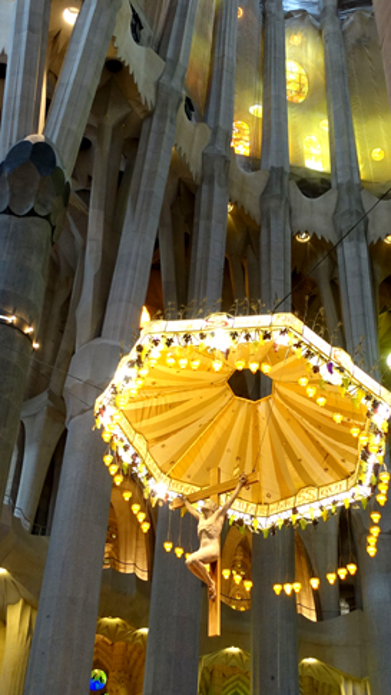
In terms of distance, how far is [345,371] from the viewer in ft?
32.9

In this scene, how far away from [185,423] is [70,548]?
2963 mm

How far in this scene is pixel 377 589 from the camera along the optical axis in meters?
18.0

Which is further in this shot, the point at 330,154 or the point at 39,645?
the point at 330,154

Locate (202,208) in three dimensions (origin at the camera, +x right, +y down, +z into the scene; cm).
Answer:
(15, -308, 1929)

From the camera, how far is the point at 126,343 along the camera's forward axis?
15.1m

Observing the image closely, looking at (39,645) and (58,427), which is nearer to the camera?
(39,645)

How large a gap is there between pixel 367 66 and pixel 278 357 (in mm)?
18671

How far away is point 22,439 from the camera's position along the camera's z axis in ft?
65.9

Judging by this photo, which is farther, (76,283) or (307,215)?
(307,215)

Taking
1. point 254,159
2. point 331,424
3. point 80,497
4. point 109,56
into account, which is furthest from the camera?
point 254,159

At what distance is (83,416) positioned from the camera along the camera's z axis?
14.2m

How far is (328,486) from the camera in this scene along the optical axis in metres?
11.2

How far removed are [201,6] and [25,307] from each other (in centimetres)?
1453

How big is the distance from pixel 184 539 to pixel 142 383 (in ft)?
16.5

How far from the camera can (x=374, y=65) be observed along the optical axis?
2662 cm

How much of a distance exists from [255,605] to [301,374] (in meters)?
7.80

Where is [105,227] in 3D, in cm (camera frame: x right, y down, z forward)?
(-174, -231, 1667)

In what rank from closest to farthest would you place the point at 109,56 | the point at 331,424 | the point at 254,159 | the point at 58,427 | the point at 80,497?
1. the point at 331,424
2. the point at 80,497
3. the point at 109,56
4. the point at 58,427
5. the point at 254,159

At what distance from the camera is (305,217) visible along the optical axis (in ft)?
74.1

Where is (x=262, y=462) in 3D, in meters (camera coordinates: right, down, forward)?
(0.88, 1.50, 11.53)

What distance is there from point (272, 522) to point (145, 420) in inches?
84.2

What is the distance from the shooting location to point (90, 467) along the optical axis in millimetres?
13730
